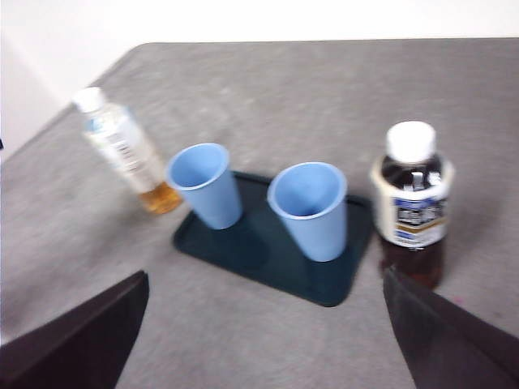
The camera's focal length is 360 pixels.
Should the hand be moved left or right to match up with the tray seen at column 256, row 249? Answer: I'm going with left.
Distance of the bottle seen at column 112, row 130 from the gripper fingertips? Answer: Around 39.7 centimeters to the bottle seen at column 112, row 130.
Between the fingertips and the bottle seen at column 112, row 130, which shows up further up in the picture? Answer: In the picture, the bottle seen at column 112, row 130 appears further up.
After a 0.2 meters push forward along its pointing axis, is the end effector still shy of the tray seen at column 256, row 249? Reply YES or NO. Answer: YES
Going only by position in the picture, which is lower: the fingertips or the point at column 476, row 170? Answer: The fingertips are lower in the picture.
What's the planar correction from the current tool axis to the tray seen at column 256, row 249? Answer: You'd move 1.3 centimeters to the left and 17.5 centimeters down.
